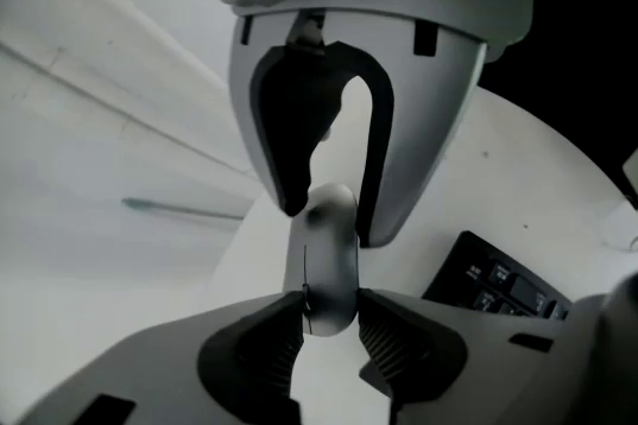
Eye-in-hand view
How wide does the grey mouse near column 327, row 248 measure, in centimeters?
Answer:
4.5
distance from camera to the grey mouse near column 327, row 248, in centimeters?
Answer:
10.7
